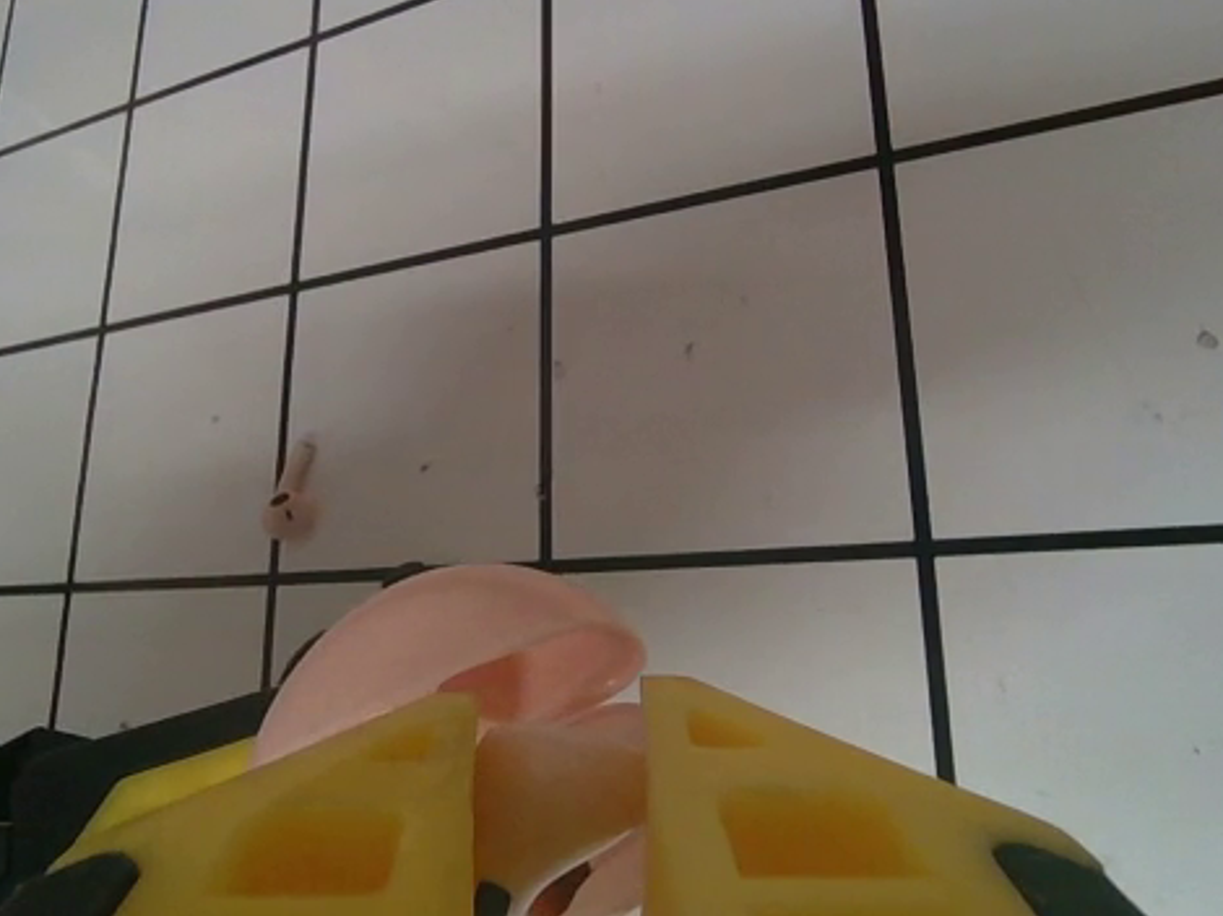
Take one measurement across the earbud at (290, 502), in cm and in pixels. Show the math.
Real size ≈ 2.9 cm
Edge pixels: (290, 451), (290, 539)
Size in the image = 539 - 451 = 88 px
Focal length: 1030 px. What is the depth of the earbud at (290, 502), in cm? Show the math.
Distance = focal length * real size / size in the image = 1030 * 2.9 / 88 = 33.9 cm
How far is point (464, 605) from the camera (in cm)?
11.3
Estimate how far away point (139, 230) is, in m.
0.409
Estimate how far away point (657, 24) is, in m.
0.312
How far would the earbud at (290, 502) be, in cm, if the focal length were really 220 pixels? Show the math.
Distance = focal length * real size / size in the image = 220 * 2.9 / 88 = 7.2 cm
